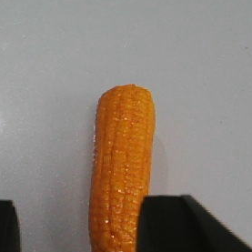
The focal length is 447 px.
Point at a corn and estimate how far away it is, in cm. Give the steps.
Pixel: (121, 174)
Edge pixels: (90, 179), (149, 183)
Apparent size = √((149 - 90)² + (183 - 179)²) = 59 px
Actual size ≈ 3.9 cm
Depth = focal length · actual size / apparent size = 447 · 3.9 / 59 = 29.5 cm
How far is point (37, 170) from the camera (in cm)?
34.3
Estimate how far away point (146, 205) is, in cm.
10.9
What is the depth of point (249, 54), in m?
0.399
